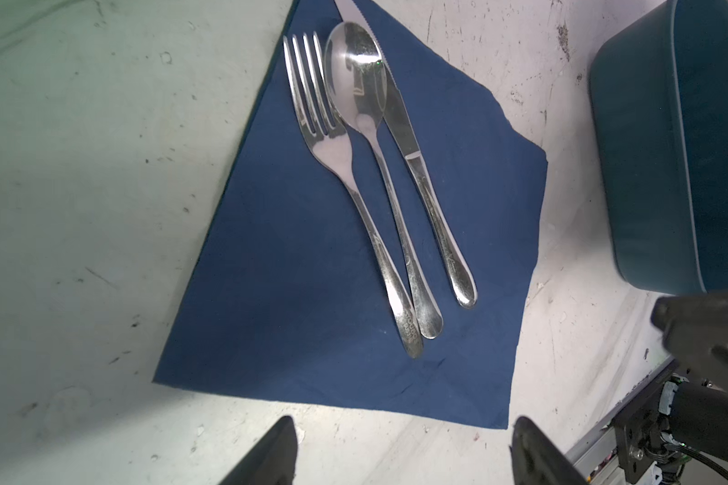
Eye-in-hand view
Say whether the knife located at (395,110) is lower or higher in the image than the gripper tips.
The knife located at (395,110) is higher in the image.

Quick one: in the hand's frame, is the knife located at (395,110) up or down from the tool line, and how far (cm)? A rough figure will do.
It's 8 cm up.

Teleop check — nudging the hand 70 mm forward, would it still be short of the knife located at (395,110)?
Yep.

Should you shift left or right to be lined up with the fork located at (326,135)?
Pretty sure it's left.

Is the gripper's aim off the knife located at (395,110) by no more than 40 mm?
Nope.

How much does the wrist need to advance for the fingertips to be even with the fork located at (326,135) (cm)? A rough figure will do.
Around 11 cm forward.

